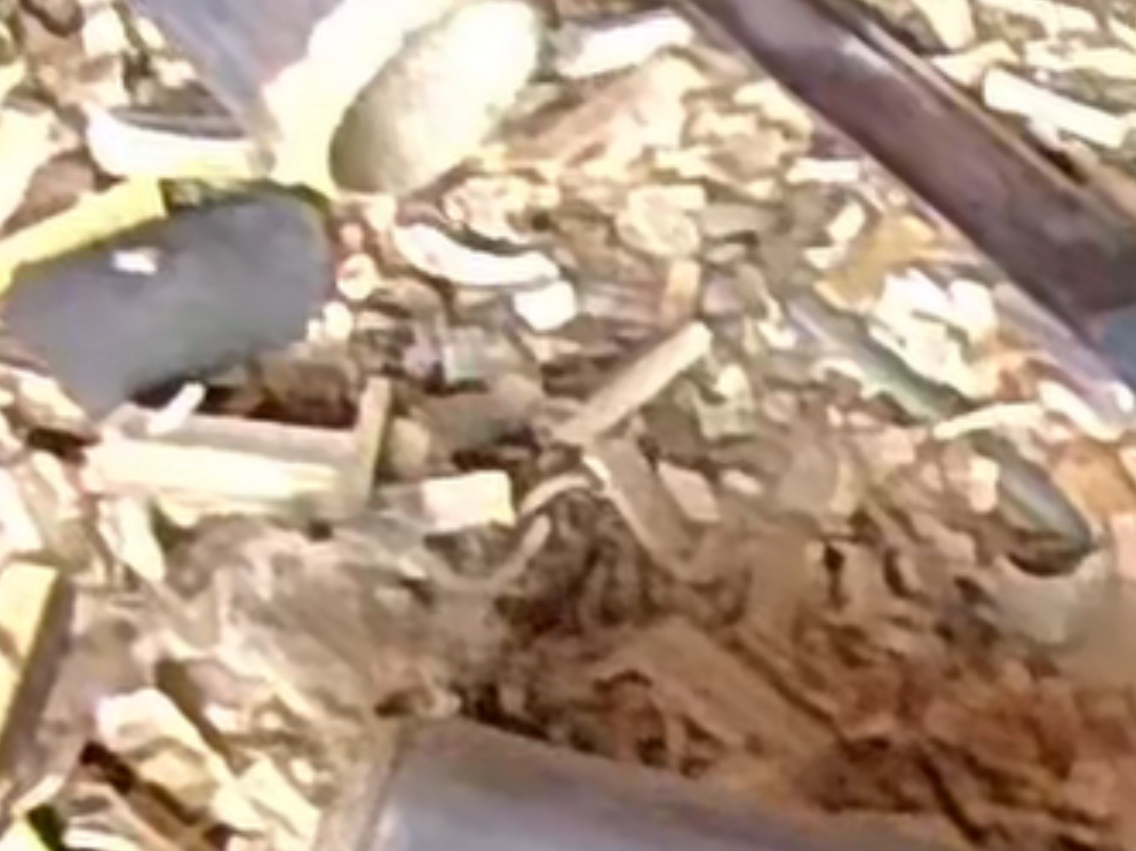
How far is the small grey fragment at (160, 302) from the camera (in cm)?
53.8
